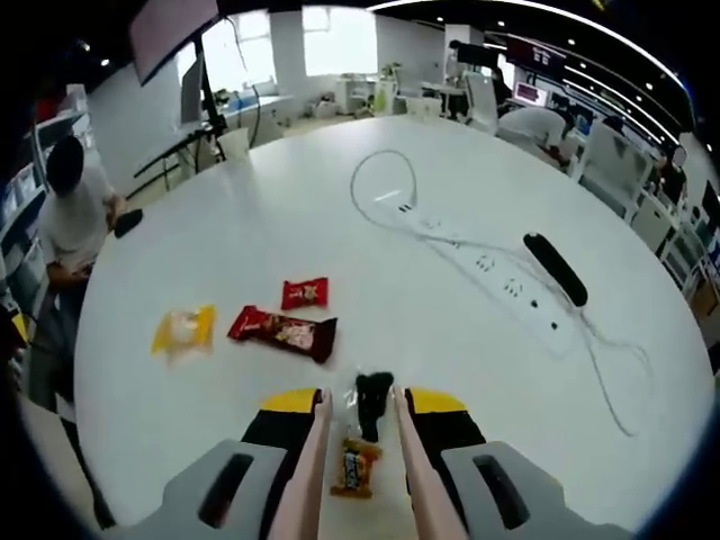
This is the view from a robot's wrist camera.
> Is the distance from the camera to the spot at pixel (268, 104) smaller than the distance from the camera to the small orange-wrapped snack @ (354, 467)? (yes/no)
No.
